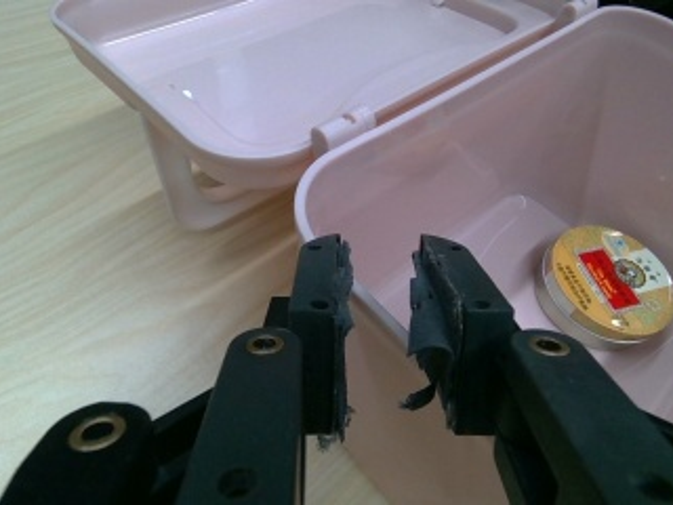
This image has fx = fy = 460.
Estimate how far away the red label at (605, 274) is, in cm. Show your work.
Real span ~ 3.5 cm
Opposite edges: (589, 250), (627, 306)
Apparent span = sqrt((627 - 589)**2 + (306 - 250)**2) = 68 px
Depth = focal length * real span / apparent span = 460 * 3.5 / 68 = 23.7 cm
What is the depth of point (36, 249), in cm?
24.6
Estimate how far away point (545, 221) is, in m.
0.301
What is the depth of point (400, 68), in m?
0.212
